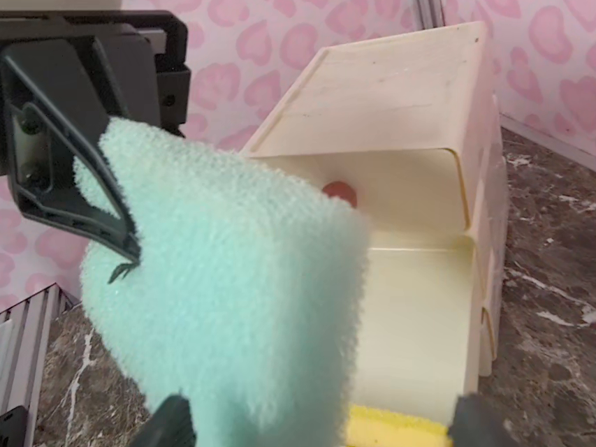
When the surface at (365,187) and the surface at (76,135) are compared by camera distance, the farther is the surface at (365,187).
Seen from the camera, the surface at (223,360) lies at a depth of 11.1 cm.
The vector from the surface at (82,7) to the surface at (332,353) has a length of 15.9 cm.
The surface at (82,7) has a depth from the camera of 17.9 cm.
